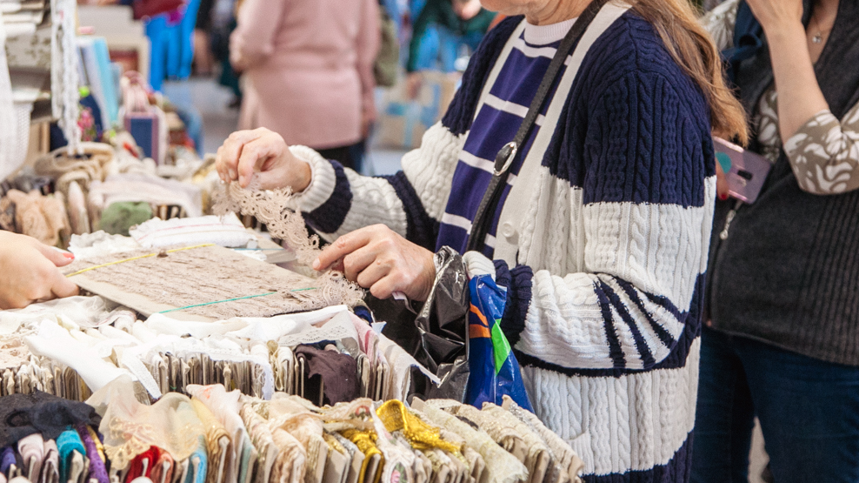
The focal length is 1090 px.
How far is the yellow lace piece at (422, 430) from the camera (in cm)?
116.4
